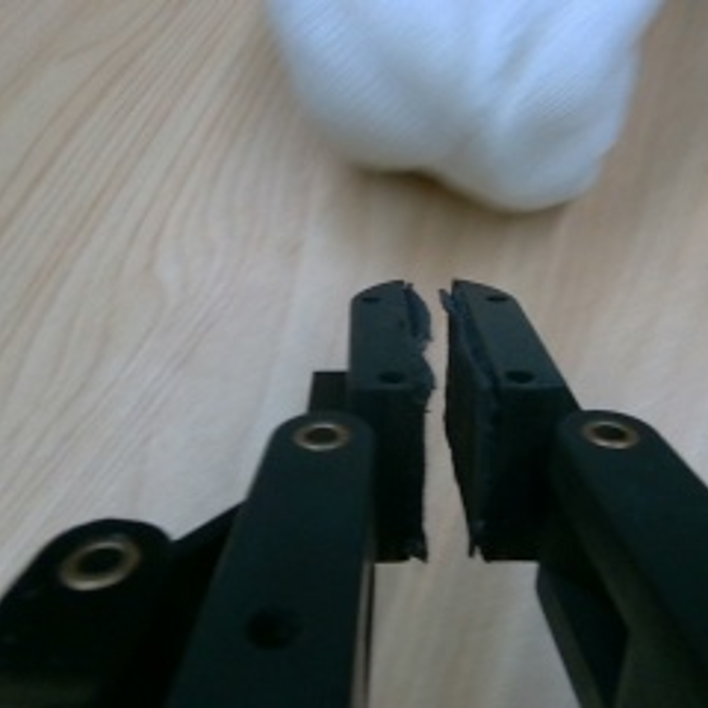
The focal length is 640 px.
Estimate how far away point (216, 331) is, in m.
0.157
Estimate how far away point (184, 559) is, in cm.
6.5
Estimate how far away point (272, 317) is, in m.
0.158
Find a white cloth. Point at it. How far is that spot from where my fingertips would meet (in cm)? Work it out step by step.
Where the fingertips would meet: pixel (415, 326), depth ~ 10.8 cm
White cloth: pixel (470, 92), depth ~ 13.5 cm
Ahead = object depth - fingertip depth = 13.5 - 10.8 = 2.7 cm
Right of the fingertips ~ 1.3 cm
Down from the fingertips ~ -5.1 cm
Total distance = sqrt(ahead**2 + right**2 + down**2) = sqrt(2.7**2 + 1.3**2 + (-5.1)**2) = 5.9 cm
